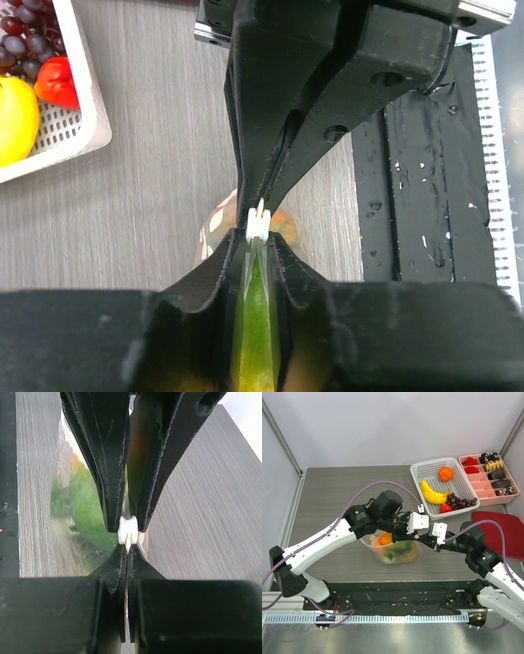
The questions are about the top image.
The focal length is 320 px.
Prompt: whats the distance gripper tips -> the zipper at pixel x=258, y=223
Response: 0.007 m

